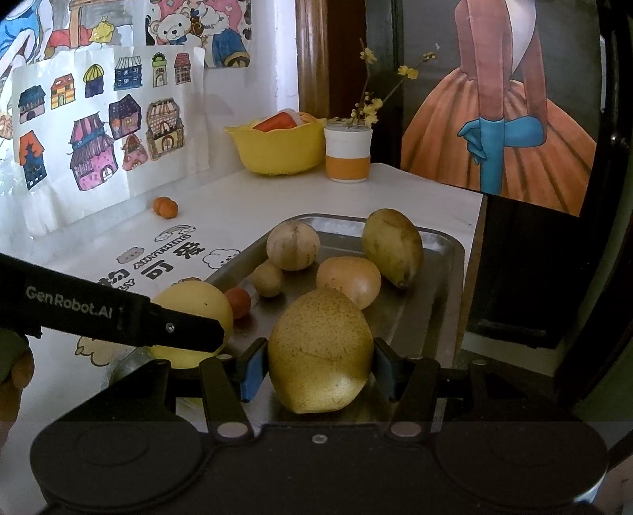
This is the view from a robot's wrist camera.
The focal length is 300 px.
Which of the speckled pear or the mango could the wrist camera touch with a shorter straight move?
The speckled pear
If you convert top-origin pixel y to y-up coordinates using y' = height - y, which has the larger y', the striped melon or the speckled pear?
The striped melon
If you read the image row by row starting at the bottom edge, which of the speckled pear or the mango comes up first?
The speckled pear
Assuming the lens faces south, is the mango east or west of the striped melon?
West
From the camera's viewpoint, should the striped melon be moved right or left to close the sideways gap to the mango?
Right
If this were one lens of a stereo pair, which would show the larger disparity between left and right images: the speckled pear or the striped melon?
The speckled pear
